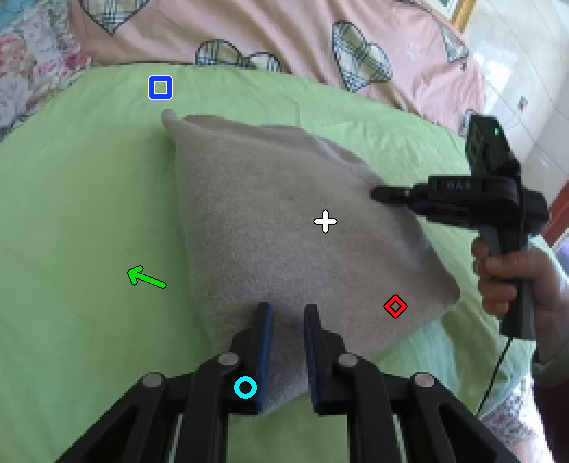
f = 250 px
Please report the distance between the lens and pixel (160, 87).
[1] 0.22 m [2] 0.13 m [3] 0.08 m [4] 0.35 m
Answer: 4
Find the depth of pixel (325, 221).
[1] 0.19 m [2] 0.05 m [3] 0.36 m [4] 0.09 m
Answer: 1
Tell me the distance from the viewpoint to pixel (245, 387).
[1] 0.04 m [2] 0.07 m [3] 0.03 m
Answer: 2
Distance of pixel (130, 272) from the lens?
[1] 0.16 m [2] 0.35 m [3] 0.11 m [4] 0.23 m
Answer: 1
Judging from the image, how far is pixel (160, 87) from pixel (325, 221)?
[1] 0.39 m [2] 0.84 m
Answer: 1
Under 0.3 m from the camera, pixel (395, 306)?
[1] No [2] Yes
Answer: 2
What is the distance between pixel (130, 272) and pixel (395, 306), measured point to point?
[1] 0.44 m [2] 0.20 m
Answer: 2
